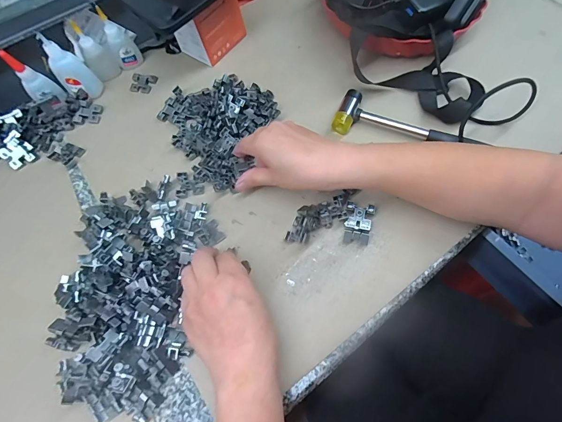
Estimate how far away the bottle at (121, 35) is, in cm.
46.3
